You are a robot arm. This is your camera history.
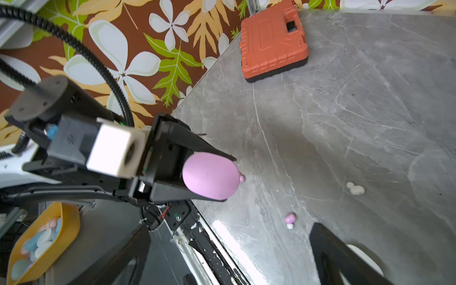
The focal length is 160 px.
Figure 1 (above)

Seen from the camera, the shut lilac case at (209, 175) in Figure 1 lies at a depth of 157 mm.
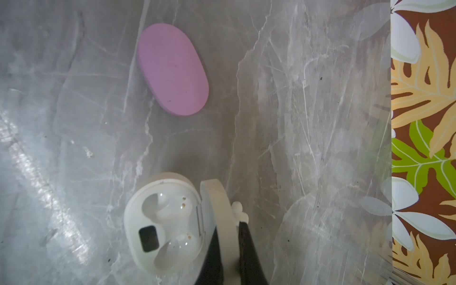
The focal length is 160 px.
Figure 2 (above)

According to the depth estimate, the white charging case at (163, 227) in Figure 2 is 93 mm from the camera.
